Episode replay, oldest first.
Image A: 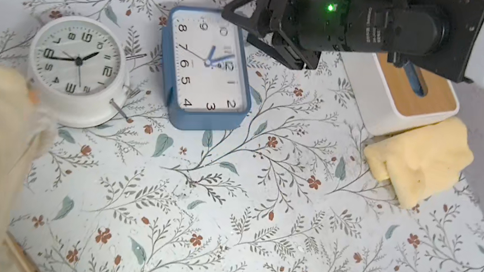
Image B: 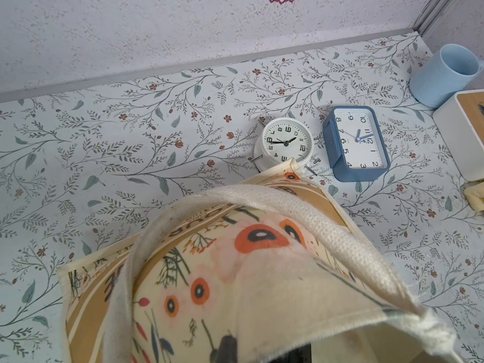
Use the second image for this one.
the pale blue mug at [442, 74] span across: 9.2 centimetres
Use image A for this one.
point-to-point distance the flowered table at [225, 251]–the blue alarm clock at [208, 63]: 21.5 centimetres
